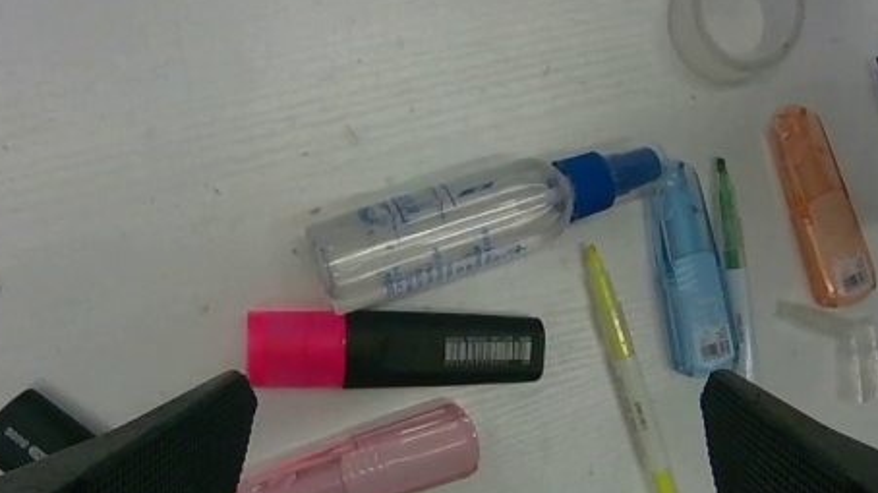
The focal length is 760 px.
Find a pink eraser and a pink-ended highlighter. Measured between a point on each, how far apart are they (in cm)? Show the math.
Pink eraser: pixel (358, 464), depth ≈ 26.0 cm
Pink-ended highlighter: pixel (397, 348), depth ≈ 25.9 cm
Gap in the image plane ≈ 4.2 cm
Depth gap = 26.0 - 25.9 = 0.1 cm
Total distance = √(gap in the image plane² + depth gap²) = √(4.2² + 0.1²) = 4.2 cm
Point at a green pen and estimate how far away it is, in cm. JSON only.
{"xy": [730, 261], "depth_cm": 30.5}
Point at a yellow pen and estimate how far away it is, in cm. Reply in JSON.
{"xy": [637, 410], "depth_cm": 29.5}
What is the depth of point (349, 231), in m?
0.242
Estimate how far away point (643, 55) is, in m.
0.295
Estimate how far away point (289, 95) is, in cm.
26.0
